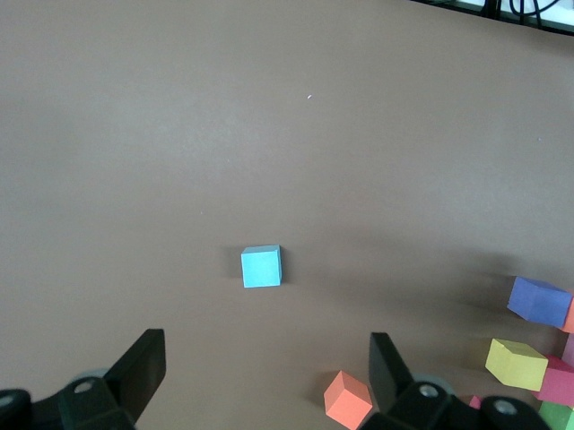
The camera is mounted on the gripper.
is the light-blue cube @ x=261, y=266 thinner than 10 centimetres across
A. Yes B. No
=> A
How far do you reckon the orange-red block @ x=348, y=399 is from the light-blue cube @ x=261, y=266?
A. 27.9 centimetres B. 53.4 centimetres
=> A
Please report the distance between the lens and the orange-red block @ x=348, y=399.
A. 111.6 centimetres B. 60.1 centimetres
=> B
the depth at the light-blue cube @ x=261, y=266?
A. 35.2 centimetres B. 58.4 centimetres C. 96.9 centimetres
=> B
